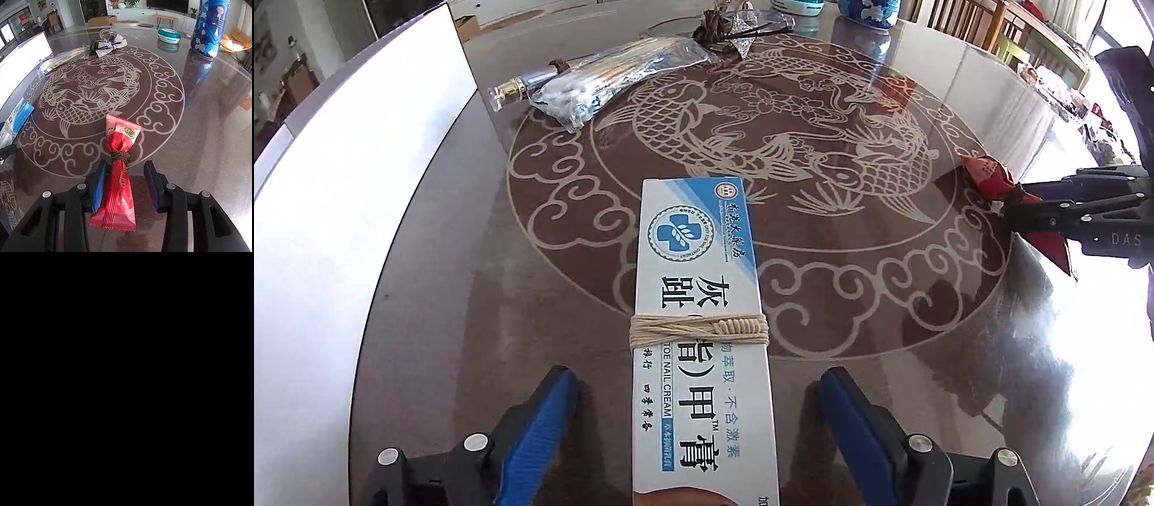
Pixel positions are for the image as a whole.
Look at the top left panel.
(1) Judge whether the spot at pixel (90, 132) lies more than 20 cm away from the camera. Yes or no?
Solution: No
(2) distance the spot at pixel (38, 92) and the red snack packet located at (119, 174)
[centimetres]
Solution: Around 25.0 cm, point to point.
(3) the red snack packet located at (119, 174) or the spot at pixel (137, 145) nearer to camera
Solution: The red snack packet located at (119, 174), I think.
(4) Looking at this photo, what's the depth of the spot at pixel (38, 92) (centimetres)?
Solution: Depth: 20.8 cm.
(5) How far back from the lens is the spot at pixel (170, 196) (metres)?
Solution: Estimated at 0.066 m.
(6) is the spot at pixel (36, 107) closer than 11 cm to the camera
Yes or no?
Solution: No
